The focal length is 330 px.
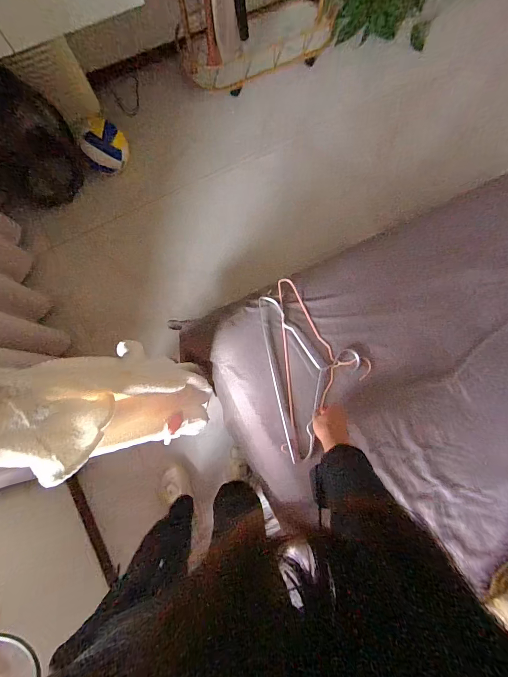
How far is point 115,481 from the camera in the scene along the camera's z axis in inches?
48.28

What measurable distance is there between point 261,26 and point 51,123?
115.9cm

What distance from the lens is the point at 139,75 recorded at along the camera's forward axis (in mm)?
1407

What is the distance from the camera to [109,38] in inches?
50.01

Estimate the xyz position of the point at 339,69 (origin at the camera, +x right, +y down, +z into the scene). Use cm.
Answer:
(41.5, -130.8, 159.8)

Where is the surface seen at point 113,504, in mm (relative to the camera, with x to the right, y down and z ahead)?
(-519, 612, 1210)

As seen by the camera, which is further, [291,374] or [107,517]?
[107,517]

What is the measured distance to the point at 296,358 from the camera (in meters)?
0.802

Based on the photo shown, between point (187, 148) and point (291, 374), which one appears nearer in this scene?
point (291, 374)

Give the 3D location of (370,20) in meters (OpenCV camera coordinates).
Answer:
(0.547, -1.498, 1.543)

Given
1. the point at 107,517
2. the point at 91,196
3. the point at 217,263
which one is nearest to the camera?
the point at 107,517

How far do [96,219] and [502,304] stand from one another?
1.626m

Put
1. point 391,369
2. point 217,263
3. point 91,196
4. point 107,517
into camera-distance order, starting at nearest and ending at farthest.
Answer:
point 391,369 < point 107,517 < point 91,196 < point 217,263

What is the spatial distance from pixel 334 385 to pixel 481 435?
14.49 inches

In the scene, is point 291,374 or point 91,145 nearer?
point 291,374

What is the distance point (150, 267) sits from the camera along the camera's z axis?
5.675ft

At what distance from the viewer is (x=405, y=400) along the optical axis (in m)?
0.791

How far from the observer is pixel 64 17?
3.350ft

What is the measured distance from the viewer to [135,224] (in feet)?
5.340

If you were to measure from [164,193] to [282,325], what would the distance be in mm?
1195

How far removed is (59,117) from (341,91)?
128.3 cm

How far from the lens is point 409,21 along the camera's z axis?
60.13 inches

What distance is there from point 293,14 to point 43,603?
8.226 feet
